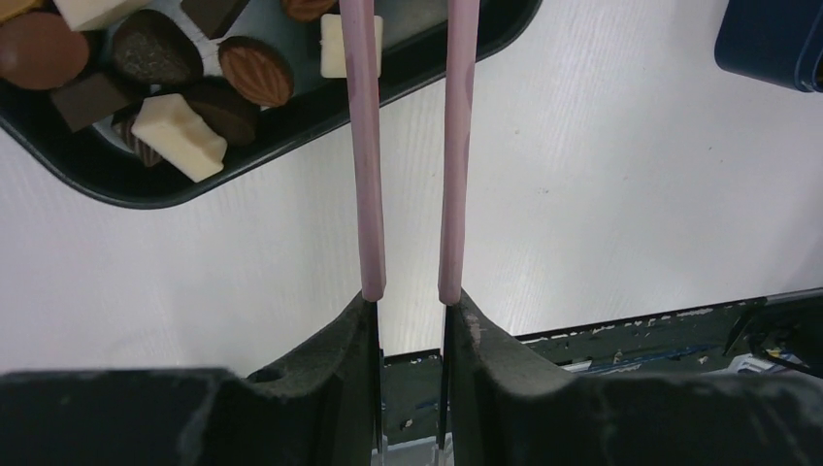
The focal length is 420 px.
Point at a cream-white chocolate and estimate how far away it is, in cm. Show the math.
Location: (170, 126)
Edge pixels: (164, 159), (198, 115)
Size in the image = √((198 - 164)² + (159 - 115)²) = 56 px
Actual size ≈ 2.3 cm
Depth = focal length · actual size / size in the image = 420 · 2.3 / 56 = 17.2 cm
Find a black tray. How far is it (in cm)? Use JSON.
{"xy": [83, 157], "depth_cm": 18.6}
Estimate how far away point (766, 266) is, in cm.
41.8
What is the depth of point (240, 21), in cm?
18.6
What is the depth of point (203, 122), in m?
0.187
